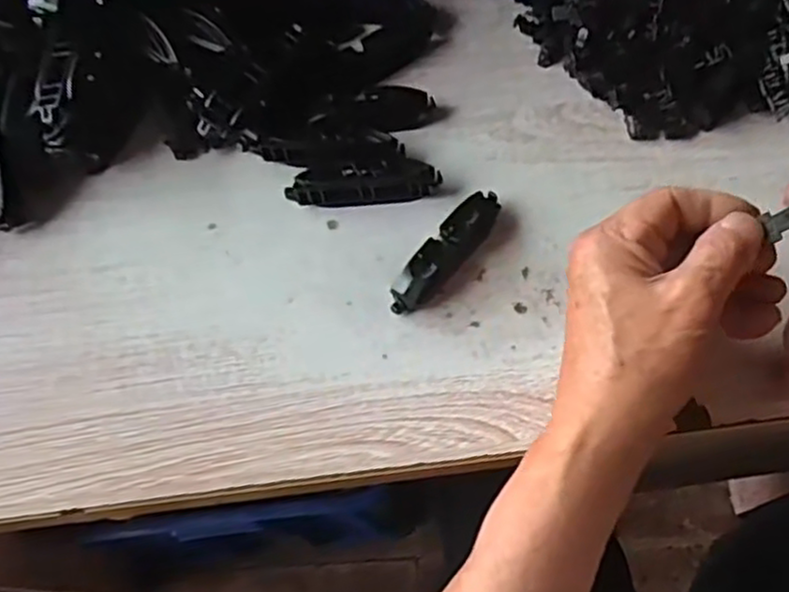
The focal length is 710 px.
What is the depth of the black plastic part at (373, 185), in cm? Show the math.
Endpoints: (285, 191), (441, 176)
Physical size ≈ 8.6 cm
Apparent size = √((441 − 285)² + (191 − 176)²) = 157 px
Depth = focal length × physical size ÷ apparent size = 710 × 8.6 ÷ 157 = 38.9 cm
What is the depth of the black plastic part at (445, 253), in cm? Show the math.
Endpoints: (496, 194), (391, 310)
Physical size ≈ 8.3 cm
Apparent size = √((496 − 391)² + (310 − 194)²) = 156 px
Depth = focal length × physical size ÷ apparent size = 710 × 8.3 ÷ 156 = 37.8 cm
